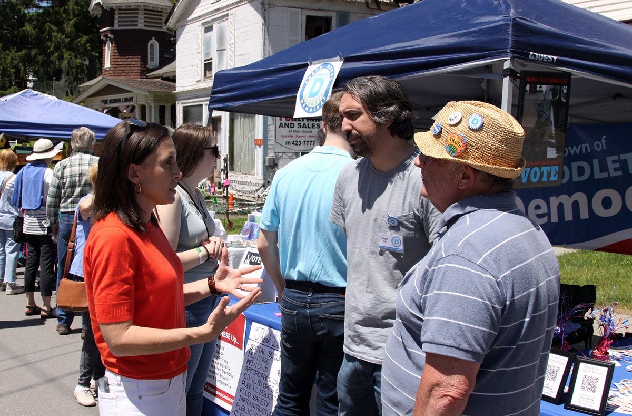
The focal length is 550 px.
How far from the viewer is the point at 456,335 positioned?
1.31 metres

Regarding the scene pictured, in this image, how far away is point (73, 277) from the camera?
4.66 meters

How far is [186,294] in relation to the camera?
2.41 m

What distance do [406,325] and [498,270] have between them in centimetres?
34

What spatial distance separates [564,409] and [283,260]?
1.41 meters

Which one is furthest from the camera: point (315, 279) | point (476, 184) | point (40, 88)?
point (40, 88)

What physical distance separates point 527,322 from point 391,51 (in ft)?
7.21

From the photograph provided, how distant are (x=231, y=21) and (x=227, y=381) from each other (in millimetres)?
16208

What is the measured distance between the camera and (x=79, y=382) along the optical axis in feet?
13.7

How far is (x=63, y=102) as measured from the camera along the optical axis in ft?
30.6

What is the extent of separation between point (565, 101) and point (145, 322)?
252 centimetres

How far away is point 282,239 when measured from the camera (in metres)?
2.82

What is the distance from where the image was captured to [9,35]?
32406 millimetres

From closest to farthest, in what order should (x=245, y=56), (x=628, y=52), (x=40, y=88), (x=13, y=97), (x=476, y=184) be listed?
1. (x=476, y=184)
2. (x=628, y=52)
3. (x=13, y=97)
4. (x=245, y=56)
5. (x=40, y=88)

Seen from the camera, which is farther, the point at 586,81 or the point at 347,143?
the point at 586,81

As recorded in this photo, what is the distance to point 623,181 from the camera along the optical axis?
4523 mm

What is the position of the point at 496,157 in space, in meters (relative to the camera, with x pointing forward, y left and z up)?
(1.43, -0.47, 0.13)

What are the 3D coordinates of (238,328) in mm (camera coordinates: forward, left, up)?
(3527, 502, -779)

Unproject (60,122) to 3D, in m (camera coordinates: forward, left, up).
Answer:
(8.59, 4.01, 1.35)

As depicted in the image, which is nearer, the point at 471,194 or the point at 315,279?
the point at 471,194

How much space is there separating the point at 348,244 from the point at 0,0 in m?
37.1

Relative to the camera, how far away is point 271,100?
436cm

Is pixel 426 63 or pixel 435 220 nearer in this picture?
pixel 435 220
